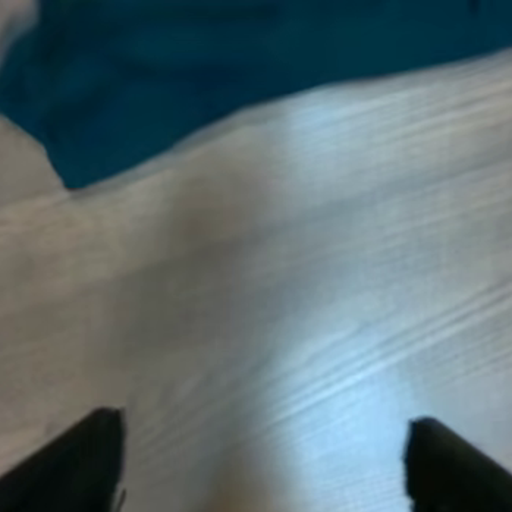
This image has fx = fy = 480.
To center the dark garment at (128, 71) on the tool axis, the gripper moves 8.3 centimeters left and 5.2 centimeters up.
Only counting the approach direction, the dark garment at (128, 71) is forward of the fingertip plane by 23.2 centimeters.
